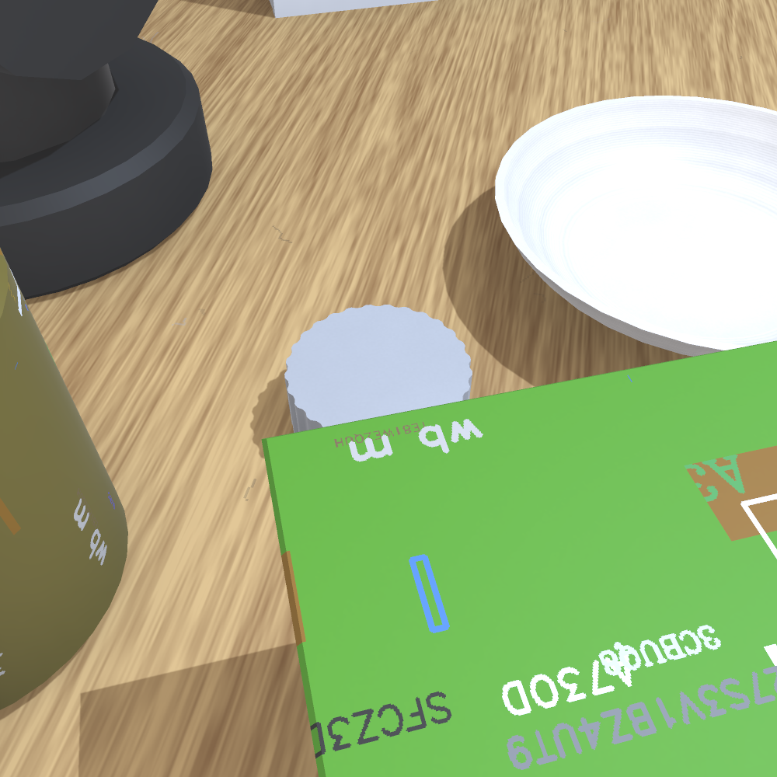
Prompt: Compare the point at (770, 754) with the cap seen at (374, 367): which one is closer to the camera? Answer in a sentence.
Response: Weighing the point at (770, 754) against the cap seen at (374, 367) for camera distance, the nearer is the point at (770, 754).

Prompt: Compare the point at (687, 490) with the point at (426, 403): which one is closer to the camera? Answer in a sentence.
Response: Weighing the point at (687, 490) against the point at (426, 403) for camera distance, the nearer is the point at (687, 490).

Prompt: Compare the point at (612, 334) with the point at (393, 648): which one is closer to the camera? Answer in a sentence.
Response: Weighing the point at (612, 334) against the point at (393, 648) for camera distance, the nearer is the point at (393, 648).

Prompt: Compare the point at (661, 611) with the point at (308, 95): which one is closer to the camera? Answer in a sentence.
Response: Weighing the point at (661, 611) against the point at (308, 95) for camera distance, the nearer is the point at (661, 611).

